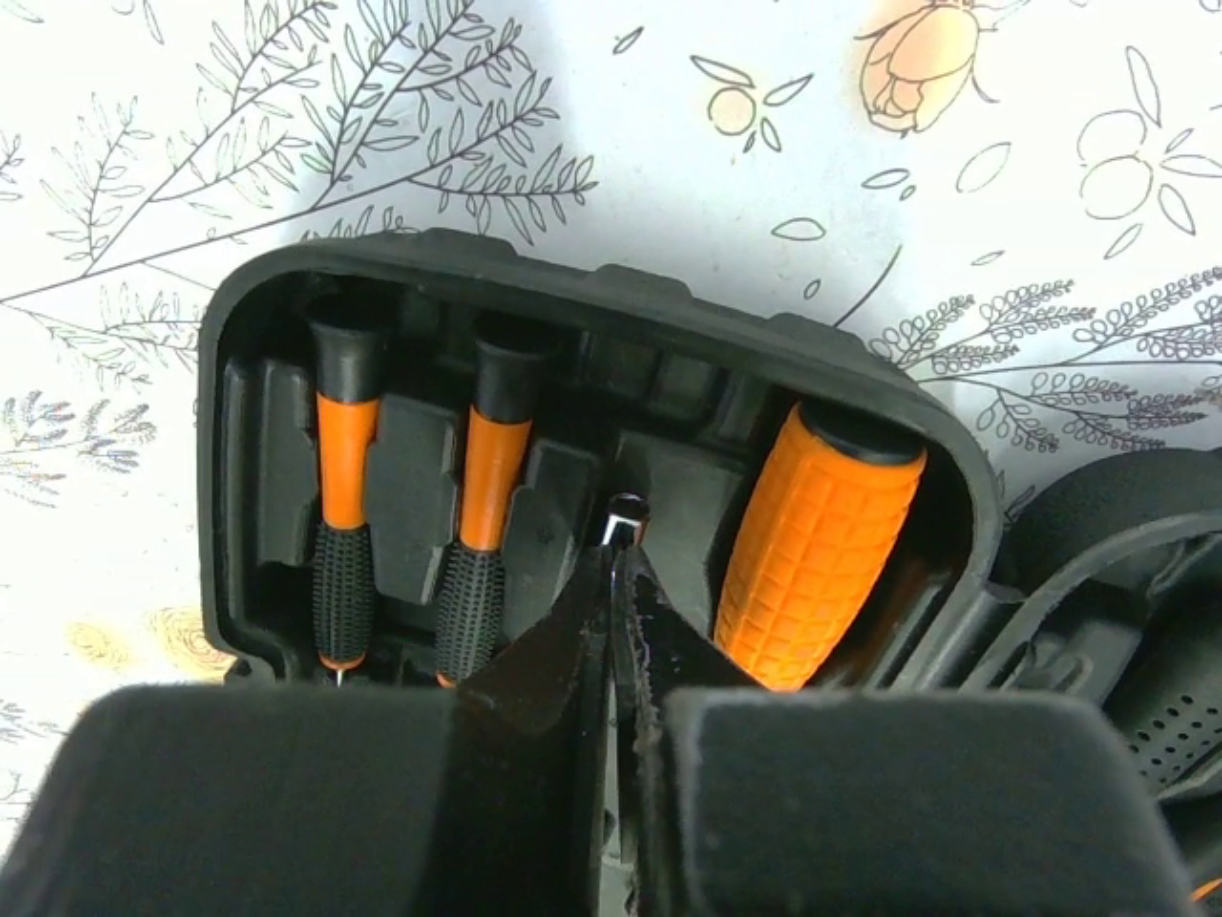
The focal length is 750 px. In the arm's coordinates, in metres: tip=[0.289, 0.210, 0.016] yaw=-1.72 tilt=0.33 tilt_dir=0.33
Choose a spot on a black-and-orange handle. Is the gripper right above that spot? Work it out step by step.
Black-and-orange handle: pixel (350, 335)
Where the gripper would land: (632, 492)
Offset right in the picture ≈ -0.045 m
Offset up in the picture ≈ 0.046 m
Picture right, in the arm's axes = (cos(yaw), sin(yaw)) = (cos(-1.72), sin(-1.72)) = (-0.149, -0.989)
Picture up, in the arm's axes = (-sin(yaw), cos(yaw)) = (0.989, -0.149)
Move = offset right × picture right + offset up × picture up = -0.045 × (-0.149, -0.989) + 0.046 × (0.989, -0.149) = (0.052, 0.038) m
Goal = tip + move = (0.289, 0.210) + (0.052, 0.038) = (0.341, 0.248) m
Length of the move = √(0.052² + 0.038²) = 0.064 m
Lined up (within 0.02 m)? 0.064 ≥ 0.02, so no
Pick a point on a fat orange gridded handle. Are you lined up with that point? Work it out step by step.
Fat orange gridded handle: pixel (837, 482)
Where the gripper would land: (632, 492)
Offset right in the picture ≈ 0.038 m
Offset up in the picture ≈ 0.030 m
Picture right, in the arm's axes = (cos(yaw), sin(yaw)) = (cos(-1.72), sin(-1.72)) = (-0.149, -0.989)
Picture up, in the arm's axes = (-sin(yaw), cos(yaw)) = (0.989, -0.149)
Move = offset right × picture right + offset up × picture up = 0.038 × (-0.149, -0.989) + 0.030 × (0.989, -0.149) = (0.024, -0.042) m
Goal = tip + move = (0.289, 0.210) + (0.024, -0.042) = (0.313, 0.168) m
Length of the move = √(0.024² + (-0.042)²) = 0.048 m
Lined up (within 0.02 m)? 0.048 ≥ 0.02, so no
